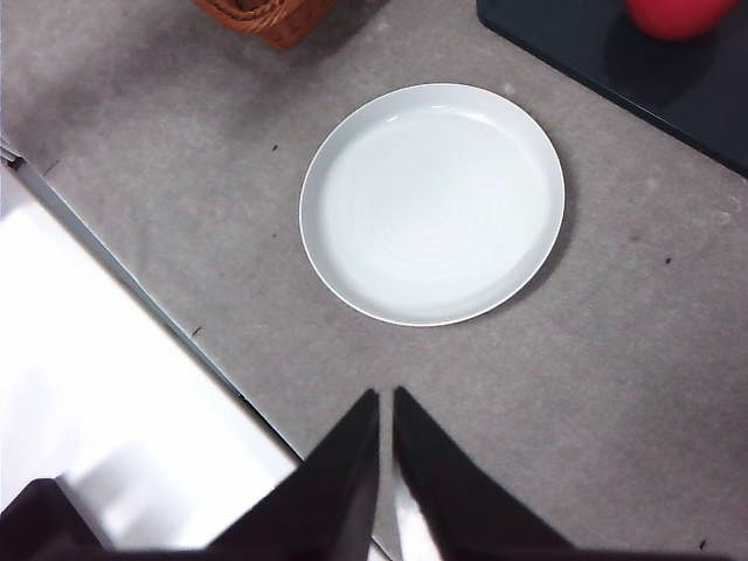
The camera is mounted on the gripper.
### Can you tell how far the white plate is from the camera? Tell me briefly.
Somewhere near 381 mm.

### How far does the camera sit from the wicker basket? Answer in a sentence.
I'd estimate 411 mm.

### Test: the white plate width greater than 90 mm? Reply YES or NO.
YES

